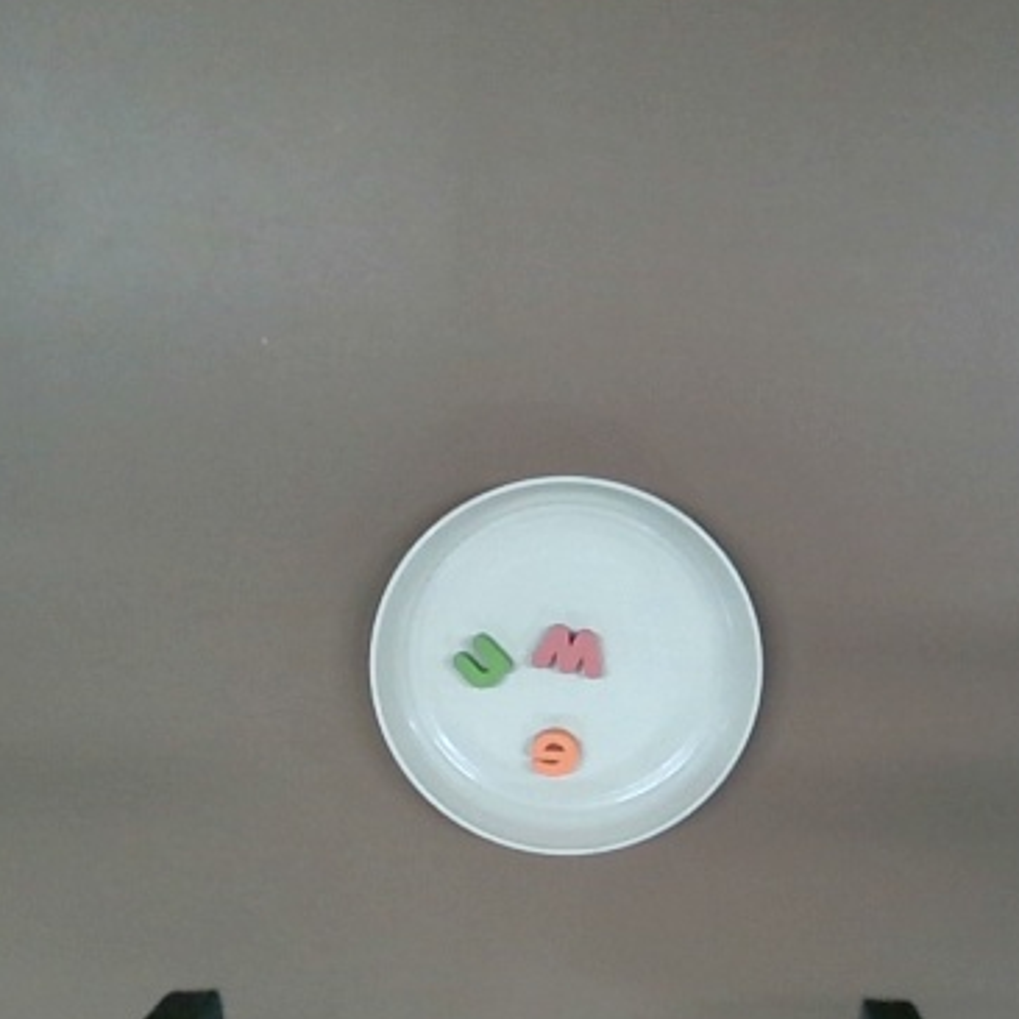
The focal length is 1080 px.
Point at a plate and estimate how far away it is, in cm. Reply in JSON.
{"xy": [644, 569], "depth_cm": 55.6}
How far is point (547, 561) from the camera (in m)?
0.554
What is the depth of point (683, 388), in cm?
54.1
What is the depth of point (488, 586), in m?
0.556
